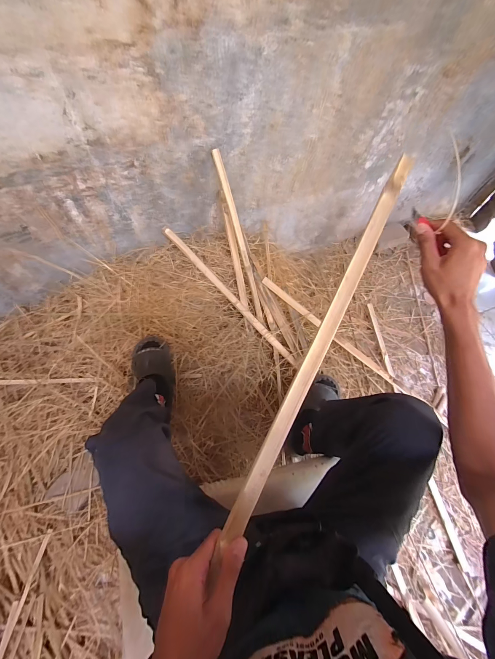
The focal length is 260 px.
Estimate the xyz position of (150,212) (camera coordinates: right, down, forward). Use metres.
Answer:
(-0.311, -0.376, 0.814)

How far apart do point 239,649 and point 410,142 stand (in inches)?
53.65

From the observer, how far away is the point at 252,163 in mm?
796

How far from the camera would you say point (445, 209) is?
1.265 m

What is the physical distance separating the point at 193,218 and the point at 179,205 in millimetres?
91

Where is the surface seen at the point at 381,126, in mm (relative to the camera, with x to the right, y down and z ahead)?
(440, -671, 838)

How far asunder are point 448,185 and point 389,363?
91.1 centimetres

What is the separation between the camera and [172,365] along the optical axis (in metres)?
0.894

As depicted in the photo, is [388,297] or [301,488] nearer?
[301,488]

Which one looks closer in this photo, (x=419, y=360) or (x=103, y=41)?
(x=103, y=41)

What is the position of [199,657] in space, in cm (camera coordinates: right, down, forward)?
(-4.7, 31.7, 25.6)

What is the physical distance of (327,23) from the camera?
22.49 inches

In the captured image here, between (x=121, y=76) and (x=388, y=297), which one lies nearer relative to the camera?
(x=121, y=76)

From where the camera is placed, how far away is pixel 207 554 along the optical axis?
30.6cm

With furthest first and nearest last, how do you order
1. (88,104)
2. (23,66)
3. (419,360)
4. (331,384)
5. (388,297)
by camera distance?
1. (388,297)
2. (419,360)
3. (331,384)
4. (88,104)
5. (23,66)

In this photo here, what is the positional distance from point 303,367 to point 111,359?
74.8 cm

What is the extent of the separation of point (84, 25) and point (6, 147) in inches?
11.74

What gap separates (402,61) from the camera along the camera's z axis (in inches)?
27.59

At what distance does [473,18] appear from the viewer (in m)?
0.662

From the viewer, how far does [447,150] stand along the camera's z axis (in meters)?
0.990

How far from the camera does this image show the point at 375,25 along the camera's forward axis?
0.607 m

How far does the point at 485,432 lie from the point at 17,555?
1122 millimetres

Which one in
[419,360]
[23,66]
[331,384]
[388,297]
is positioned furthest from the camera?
[388,297]
